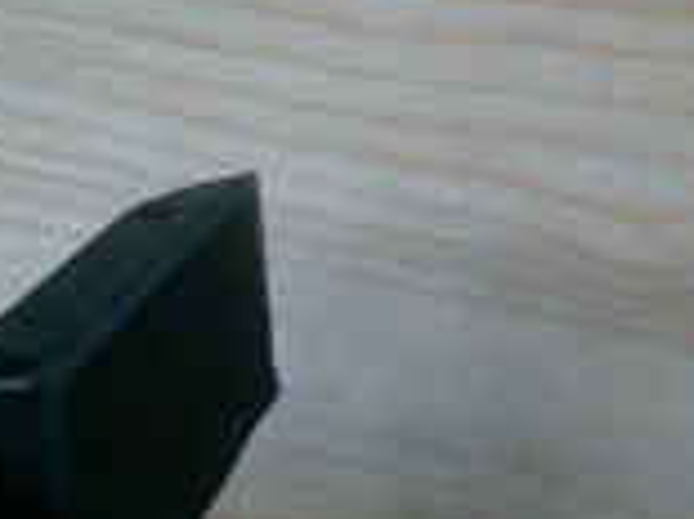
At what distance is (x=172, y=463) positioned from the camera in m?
0.084

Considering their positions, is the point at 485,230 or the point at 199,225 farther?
the point at 485,230

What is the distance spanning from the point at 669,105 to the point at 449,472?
63 mm

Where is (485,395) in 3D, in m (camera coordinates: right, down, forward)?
(0.018, 0.017, 0.124)

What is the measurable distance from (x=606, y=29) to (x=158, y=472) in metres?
0.103

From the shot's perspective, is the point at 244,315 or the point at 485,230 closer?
the point at 244,315

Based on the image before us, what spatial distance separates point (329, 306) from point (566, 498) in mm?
41

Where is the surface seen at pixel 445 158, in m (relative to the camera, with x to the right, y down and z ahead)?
(0.015, -0.015, 0.144)

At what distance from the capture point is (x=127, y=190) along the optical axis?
0.502ft

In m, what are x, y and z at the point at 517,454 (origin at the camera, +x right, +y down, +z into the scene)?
(0.021, 0.024, 0.120)

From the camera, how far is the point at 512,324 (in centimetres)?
12.8

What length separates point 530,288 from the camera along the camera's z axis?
0.428ft

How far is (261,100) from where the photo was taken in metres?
0.157

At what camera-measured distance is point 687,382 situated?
0.390 ft

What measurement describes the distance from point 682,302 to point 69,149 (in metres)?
0.095

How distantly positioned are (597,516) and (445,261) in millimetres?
40

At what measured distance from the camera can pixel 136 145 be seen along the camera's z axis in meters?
0.158

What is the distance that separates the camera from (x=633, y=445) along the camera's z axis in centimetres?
11.7

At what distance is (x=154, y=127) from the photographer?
0.159m

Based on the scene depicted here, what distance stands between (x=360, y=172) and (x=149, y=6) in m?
0.054
